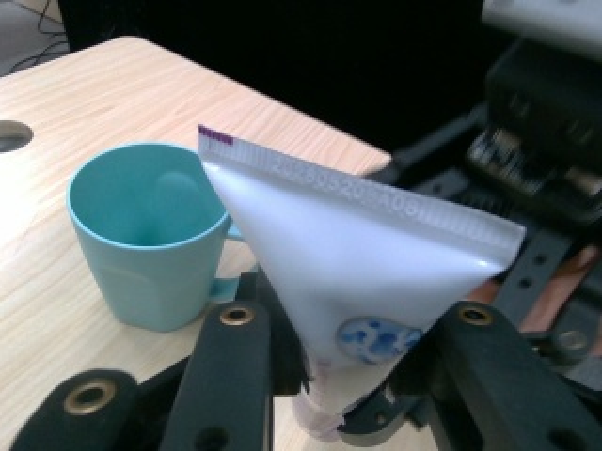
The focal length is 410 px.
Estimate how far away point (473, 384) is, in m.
0.058
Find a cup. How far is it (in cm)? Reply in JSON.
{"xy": [145, 254], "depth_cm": 19.7}
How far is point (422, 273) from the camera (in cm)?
6.1
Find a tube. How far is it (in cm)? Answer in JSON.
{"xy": [347, 247], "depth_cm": 6.3}
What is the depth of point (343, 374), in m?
0.075
